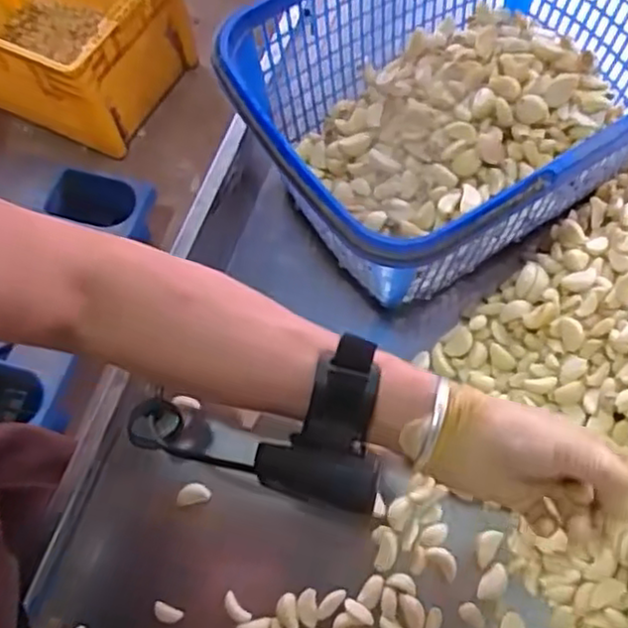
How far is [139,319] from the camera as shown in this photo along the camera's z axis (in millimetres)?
370

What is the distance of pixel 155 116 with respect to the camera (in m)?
1.722

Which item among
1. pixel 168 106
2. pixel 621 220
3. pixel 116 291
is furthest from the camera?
pixel 168 106

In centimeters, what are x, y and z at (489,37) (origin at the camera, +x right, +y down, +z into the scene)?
(15.4, -24.1, 59.3)

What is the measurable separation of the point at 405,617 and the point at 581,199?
0.363 meters

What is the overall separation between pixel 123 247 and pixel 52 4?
71.25 inches

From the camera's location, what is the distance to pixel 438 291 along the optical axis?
21.79 inches

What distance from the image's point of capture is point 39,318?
0.351 meters

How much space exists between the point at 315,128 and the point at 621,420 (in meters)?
0.346

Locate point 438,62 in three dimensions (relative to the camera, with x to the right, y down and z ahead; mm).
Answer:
(107, -216, 588)

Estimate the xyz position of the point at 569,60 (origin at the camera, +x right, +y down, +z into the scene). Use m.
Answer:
(0.222, -0.220, 0.586)

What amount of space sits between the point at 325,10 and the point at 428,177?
0.150 meters

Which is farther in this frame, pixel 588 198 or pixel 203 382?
pixel 588 198

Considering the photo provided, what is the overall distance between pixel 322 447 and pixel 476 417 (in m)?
0.088

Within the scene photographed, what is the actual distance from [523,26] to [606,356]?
1.018ft

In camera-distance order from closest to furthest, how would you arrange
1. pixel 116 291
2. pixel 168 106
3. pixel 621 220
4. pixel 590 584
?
pixel 116 291
pixel 590 584
pixel 621 220
pixel 168 106

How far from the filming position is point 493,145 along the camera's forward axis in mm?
548

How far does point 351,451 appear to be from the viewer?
387mm

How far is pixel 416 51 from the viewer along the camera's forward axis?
0.600 metres

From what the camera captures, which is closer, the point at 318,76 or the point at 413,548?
the point at 413,548

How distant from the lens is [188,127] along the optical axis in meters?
1.700

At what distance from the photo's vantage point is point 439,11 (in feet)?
1.956

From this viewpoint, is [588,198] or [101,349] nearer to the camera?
[101,349]
